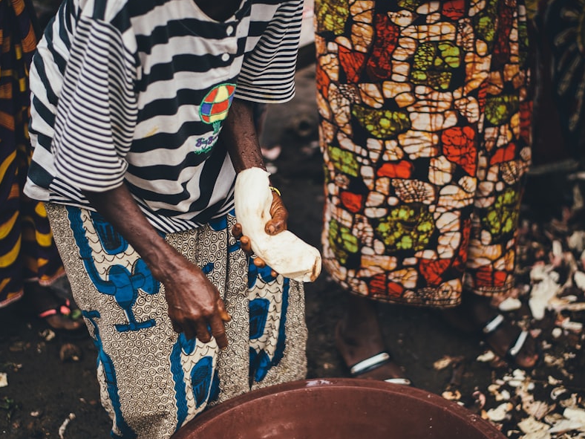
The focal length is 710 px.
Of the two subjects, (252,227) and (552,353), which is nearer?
(252,227)

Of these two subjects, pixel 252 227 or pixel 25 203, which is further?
pixel 25 203

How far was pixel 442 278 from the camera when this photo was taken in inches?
99.0

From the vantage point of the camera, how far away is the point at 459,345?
9.47 feet

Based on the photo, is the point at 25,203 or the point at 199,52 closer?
the point at 199,52

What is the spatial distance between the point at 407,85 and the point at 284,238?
80cm

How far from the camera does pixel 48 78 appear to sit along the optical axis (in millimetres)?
1550

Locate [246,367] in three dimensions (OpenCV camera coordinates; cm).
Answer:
(-13, 42, 201)

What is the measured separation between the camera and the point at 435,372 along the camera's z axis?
277 centimetres

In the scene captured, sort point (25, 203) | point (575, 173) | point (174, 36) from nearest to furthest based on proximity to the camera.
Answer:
point (174, 36), point (25, 203), point (575, 173)

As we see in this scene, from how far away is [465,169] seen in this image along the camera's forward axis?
7.62 feet

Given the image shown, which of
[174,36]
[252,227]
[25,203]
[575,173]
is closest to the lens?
[174,36]

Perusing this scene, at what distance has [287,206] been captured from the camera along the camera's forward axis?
3806 millimetres

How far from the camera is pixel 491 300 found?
301 cm

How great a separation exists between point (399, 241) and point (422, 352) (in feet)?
2.12

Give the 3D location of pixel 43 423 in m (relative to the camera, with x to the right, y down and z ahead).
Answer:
(-0.89, 0.73, 2.57)

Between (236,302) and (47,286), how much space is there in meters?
1.39

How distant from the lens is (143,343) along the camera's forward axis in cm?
178

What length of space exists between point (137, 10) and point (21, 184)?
63.6 inches

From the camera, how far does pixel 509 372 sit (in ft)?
8.96

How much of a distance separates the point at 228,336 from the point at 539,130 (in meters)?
2.17

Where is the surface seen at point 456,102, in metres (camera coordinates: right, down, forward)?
(0.52, -0.37, 2.22)

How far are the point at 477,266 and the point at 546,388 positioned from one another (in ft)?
1.77
